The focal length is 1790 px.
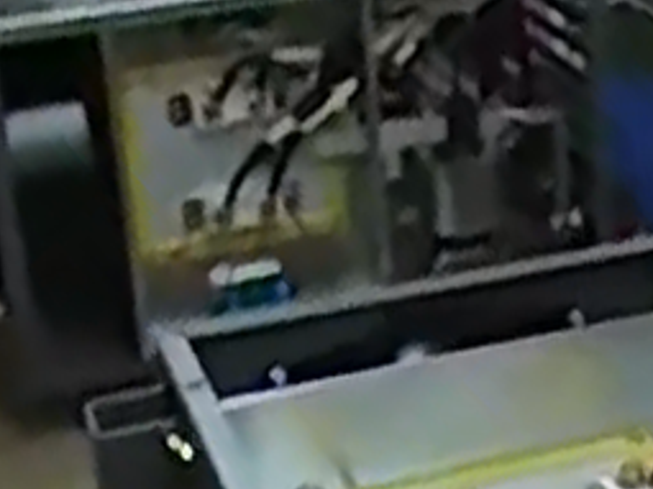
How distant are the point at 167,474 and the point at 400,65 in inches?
25.76

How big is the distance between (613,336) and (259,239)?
22.30 inches

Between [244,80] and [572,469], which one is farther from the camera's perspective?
[244,80]

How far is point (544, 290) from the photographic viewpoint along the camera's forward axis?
37.70 inches

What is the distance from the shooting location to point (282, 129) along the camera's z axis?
4.534ft

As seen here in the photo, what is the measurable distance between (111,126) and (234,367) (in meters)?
0.518

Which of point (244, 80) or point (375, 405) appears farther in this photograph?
point (244, 80)

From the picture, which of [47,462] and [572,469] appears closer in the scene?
[572,469]

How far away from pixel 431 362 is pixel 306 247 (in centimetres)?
54.5

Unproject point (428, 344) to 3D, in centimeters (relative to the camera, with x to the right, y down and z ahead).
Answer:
(5.5, 5.3, 95.2)

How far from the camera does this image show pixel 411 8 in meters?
1.404

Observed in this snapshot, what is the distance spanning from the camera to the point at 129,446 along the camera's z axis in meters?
0.844

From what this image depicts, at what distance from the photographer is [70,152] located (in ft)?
4.604

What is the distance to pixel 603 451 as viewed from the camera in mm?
897

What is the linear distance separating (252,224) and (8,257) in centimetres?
19.6

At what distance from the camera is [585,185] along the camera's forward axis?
59.81 inches

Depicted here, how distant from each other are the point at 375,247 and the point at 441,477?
24.99 inches

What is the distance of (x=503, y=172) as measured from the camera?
5.263 ft

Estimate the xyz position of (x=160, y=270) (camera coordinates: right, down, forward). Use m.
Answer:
(-0.130, 0.020, 1.407)

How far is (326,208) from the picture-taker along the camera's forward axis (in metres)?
1.428

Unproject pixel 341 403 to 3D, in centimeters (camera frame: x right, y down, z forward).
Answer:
(0.8, 8.0, 90.6)
